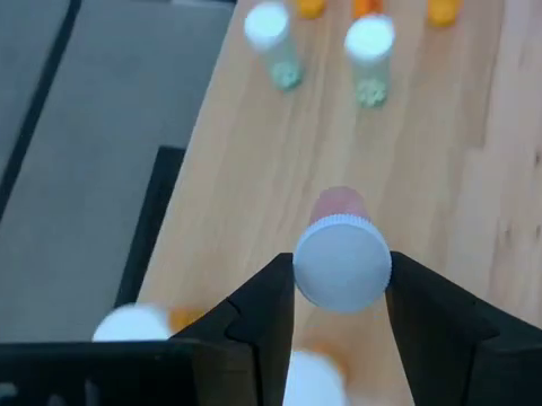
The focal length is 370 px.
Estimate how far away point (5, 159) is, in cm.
155.0
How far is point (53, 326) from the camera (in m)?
1.330
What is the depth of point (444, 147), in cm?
24.3
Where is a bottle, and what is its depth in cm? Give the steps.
Location: (370, 34)
Endpoints: (349, 58), (389, 63)
Span in the image = sqrt((389 - 349)^2 + (63 - 58)^2) = 40 px
Physical span ≈ 2.3 cm
Depth = focal length * physical span / span in the image = 370 * 2.3 / 40 = 21.3 cm
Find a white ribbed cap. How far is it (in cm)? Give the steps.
Location: (342, 257)
Endpoints: (294, 263), (391, 263)
Span in the image = 391 - 294 = 97 px
Physical span ≈ 2.5 cm
Depth = focal length * physical span / span in the image = 370 * 2.5 / 97 = 9.5 cm
